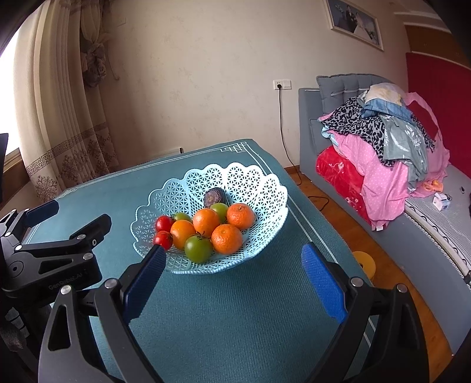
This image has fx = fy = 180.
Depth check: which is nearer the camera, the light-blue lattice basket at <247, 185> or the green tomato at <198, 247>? The green tomato is closer.
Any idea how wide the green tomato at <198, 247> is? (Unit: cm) The green tomato at <198, 247>: about 3.3 cm.
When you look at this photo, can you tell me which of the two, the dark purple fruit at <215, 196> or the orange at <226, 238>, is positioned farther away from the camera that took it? The farther one is the dark purple fruit.
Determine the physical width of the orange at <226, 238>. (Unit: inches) Around 1.5 in, I'd say.
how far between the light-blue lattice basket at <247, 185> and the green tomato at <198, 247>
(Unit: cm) Looks like 14.1 cm.
